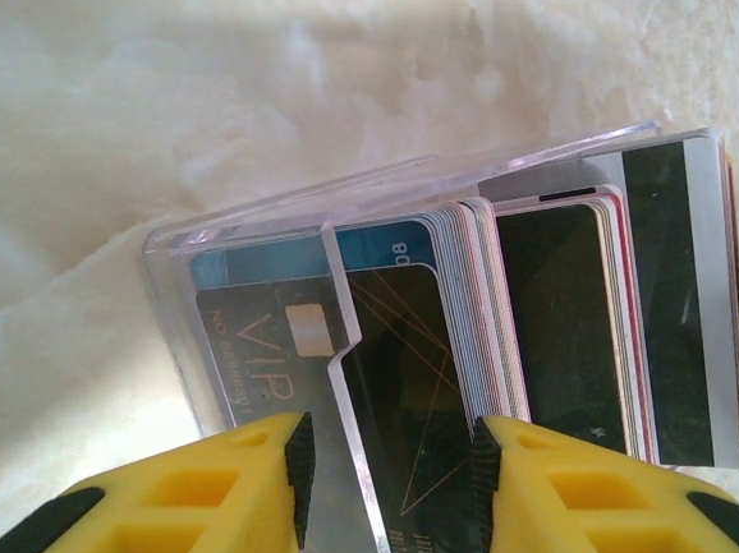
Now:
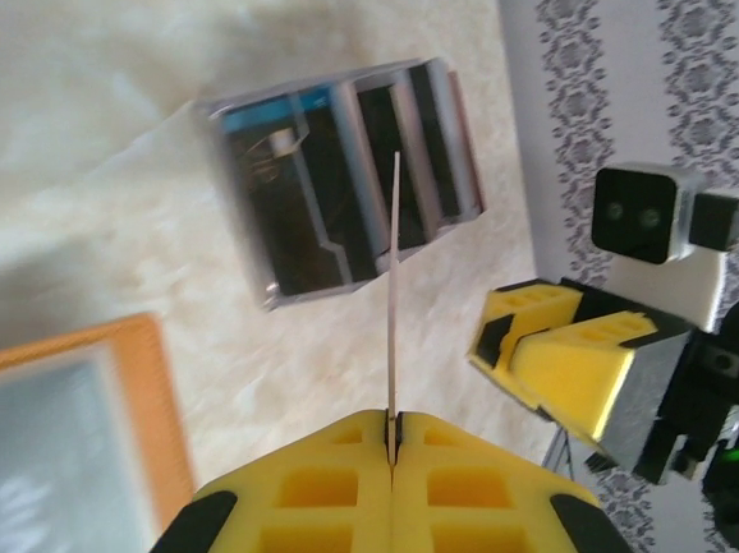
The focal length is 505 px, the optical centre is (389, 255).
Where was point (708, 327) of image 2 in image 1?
out of view
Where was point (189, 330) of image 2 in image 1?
out of view
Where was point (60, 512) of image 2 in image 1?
out of view
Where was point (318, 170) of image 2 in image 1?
[380, 408]
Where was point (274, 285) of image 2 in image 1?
out of view
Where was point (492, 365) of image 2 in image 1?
moved
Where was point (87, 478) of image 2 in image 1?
out of view
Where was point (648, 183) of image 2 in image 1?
moved
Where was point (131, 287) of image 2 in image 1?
out of view
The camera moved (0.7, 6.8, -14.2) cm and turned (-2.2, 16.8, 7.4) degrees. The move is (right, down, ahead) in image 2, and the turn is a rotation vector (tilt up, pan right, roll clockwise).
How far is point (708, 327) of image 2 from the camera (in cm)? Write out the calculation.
Match in image 1: out of view, so can't triangulate
Estimated depth ≈ 22.3 cm
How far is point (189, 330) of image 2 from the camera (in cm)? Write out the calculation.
Match in image 1: out of view, so can't triangulate
Estimated depth ≈ 22.3 cm
